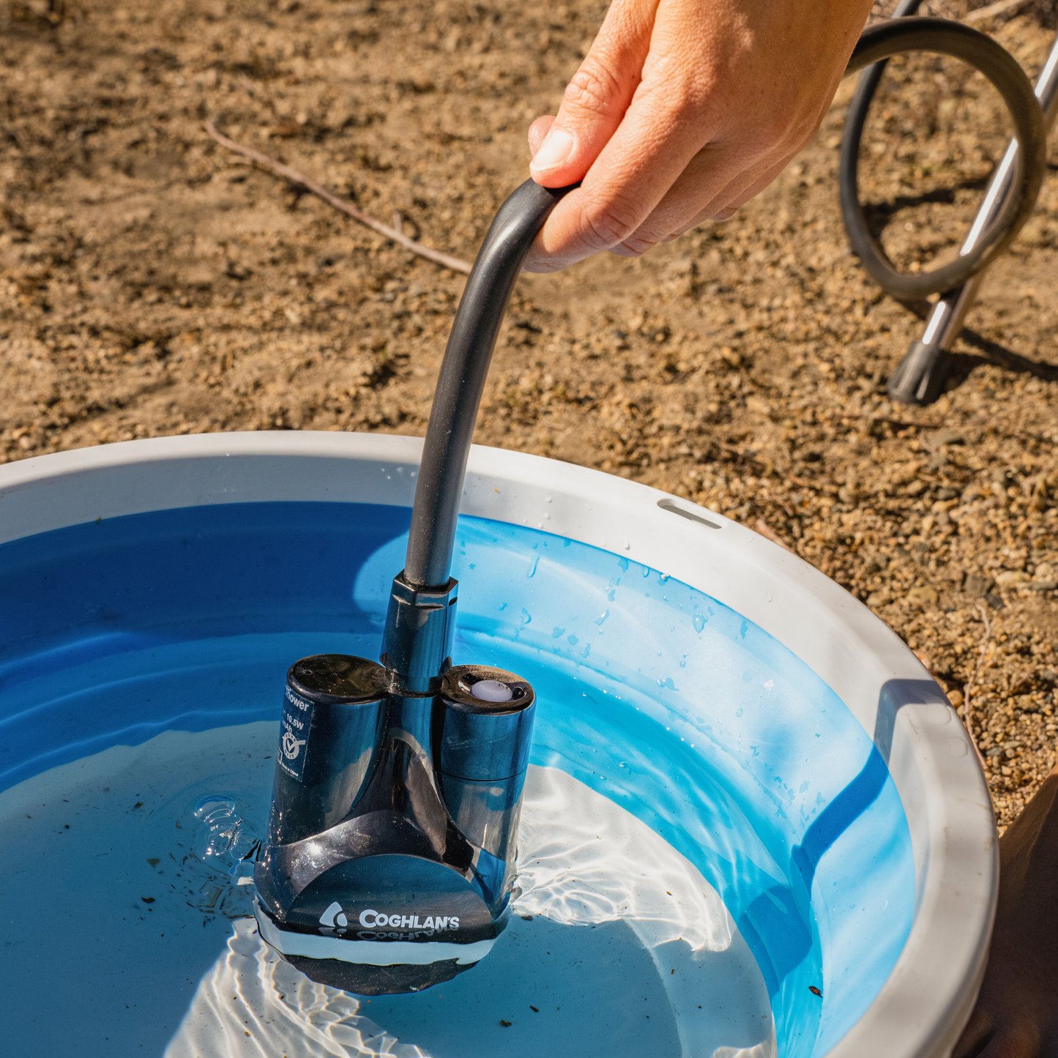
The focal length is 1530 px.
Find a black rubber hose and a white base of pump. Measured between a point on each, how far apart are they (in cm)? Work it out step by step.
Black rubber hose: at (468, 380), depth: about 44.4 cm
White base of pump: at (368, 947), depth: about 47.9 cm
Offset in the image plane: about 17.7 cm
Depth offset = 47.9 - 44.4 = 3.5 cm
Total distance = sqrt(offset in the image plane^2 + depth offset^2) = sqrt(17.7^2 + 3.5^2) = 18.0 cm
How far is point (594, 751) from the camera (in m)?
0.64
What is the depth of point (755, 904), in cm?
56.9
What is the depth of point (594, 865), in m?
0.59
